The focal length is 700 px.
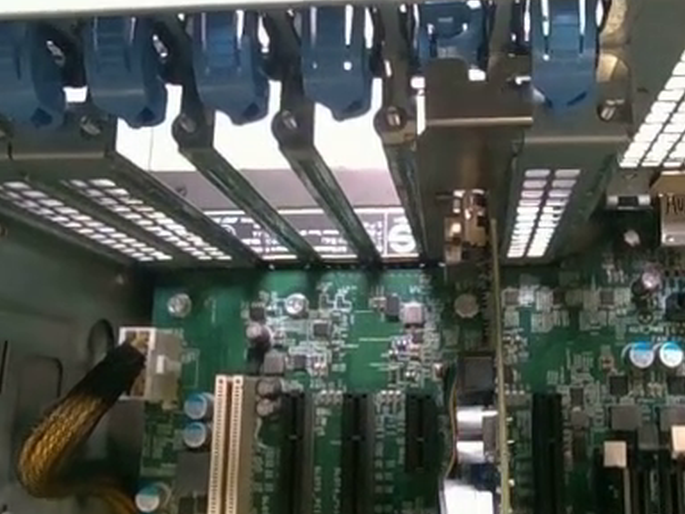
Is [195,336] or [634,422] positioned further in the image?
[195,336]

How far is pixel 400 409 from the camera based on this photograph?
0.230m

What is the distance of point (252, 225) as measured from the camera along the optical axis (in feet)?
0.654

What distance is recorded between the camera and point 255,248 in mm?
228

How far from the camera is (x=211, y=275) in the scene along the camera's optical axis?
252 mm

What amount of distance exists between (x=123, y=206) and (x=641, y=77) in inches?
4.95

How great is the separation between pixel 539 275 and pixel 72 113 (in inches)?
5.96

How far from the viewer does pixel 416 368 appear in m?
0.232

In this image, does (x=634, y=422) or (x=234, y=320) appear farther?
(x=234, y=320)

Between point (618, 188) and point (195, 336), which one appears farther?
point (195, 336)

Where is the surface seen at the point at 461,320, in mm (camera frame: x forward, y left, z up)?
(233, -40, -21)

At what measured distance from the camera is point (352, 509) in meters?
0.224

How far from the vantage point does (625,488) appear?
18.5 centimetres

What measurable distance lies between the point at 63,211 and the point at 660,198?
172mm

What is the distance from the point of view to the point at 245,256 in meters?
0.235

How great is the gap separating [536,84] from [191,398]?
0.163m

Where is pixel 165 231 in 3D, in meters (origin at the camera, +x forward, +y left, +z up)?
(0.206, 0.050, 0.007)
